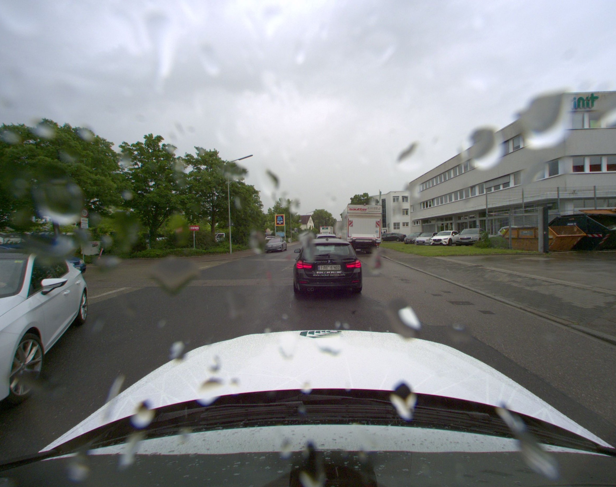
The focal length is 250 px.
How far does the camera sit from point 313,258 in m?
5.90

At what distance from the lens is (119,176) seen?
60.6 feet

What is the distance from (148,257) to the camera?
1961 cm

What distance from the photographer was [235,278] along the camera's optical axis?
30.7 ft

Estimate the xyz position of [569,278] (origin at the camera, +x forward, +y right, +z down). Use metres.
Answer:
(7.12, 7.55, 1.00)

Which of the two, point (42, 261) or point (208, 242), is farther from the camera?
point (208, 242)

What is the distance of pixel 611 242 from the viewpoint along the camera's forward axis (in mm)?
13298

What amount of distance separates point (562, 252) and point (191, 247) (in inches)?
993

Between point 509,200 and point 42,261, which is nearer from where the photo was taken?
point 42,261

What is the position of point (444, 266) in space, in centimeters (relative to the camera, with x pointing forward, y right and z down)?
(1148, 628, 103)

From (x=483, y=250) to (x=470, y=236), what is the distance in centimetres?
591

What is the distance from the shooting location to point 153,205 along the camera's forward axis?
20.0 meters

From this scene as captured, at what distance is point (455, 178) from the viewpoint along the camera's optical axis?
121 ft

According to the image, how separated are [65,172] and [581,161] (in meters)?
40.6

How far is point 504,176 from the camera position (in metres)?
27.3

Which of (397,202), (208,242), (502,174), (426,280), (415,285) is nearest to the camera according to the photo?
(415,285)

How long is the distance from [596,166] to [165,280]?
130 ft

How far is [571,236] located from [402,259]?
29.6 ft

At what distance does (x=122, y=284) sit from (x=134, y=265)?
8925mm

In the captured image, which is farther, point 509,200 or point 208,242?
point 509,200

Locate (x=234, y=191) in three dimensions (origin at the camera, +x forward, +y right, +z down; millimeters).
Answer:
(25568, -7326, -5140)

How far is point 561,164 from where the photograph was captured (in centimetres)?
2073

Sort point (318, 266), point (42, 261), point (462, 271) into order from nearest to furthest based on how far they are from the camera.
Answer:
1. point (42, 261)
2. point (318, 266)
3. point (462, 271)
